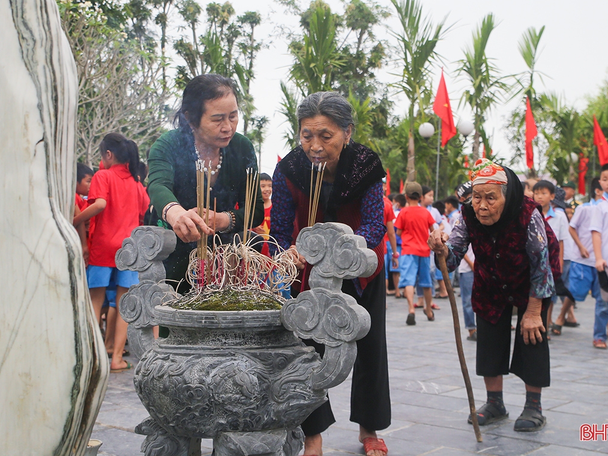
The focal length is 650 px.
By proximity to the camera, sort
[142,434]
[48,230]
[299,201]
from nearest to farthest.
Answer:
[48,230]
[142,434]
[299,201]

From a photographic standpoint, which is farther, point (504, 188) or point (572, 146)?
point (572, 146)

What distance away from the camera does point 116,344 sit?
5121 millimetres

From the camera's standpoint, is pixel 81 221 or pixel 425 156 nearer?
pixel 81 221

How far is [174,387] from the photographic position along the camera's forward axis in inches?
83.4

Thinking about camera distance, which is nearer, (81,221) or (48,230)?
(48,230)

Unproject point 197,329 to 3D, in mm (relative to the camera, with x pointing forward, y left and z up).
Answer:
(2171, 360, -341)

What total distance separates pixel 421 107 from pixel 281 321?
1536 centimetres

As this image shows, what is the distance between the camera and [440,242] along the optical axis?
353cm

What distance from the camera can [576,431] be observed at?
12.2 feet

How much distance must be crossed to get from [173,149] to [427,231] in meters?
6.76

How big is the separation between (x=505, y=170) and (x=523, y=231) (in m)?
0.38

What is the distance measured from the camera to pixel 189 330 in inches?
87.2

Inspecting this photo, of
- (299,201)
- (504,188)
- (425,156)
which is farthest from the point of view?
(425,156)

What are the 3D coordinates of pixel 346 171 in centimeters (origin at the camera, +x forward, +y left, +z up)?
(298, -20, 26)

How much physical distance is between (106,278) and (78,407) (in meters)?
3.95

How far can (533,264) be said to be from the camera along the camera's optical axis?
3.71 m

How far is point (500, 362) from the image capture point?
3.94 meters

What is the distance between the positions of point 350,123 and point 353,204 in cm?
39

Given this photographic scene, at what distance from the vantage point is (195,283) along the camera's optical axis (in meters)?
2.60

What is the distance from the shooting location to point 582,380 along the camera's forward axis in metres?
5.14

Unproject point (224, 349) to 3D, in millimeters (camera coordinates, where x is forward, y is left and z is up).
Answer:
(2165, 268, -408)

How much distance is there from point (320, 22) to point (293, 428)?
11.3 metres
